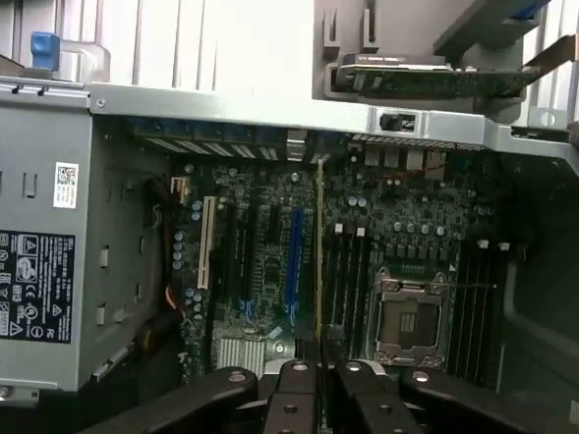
**Question:** Where in the image can you see a socket?
**Answer:** (409, 315)

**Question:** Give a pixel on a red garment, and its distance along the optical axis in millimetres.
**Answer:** Not in this picture.

**Question:** In this picture, how far from the camera is the point at (525, 163)?
**Answer:** 273 millimetres.

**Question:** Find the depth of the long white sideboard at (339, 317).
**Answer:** Long white sideboard not visible.

**Question:** Next: depth of the point at (486, 321) minus depth of the point at (110, 336).
**Answer:** 100 millimetres.

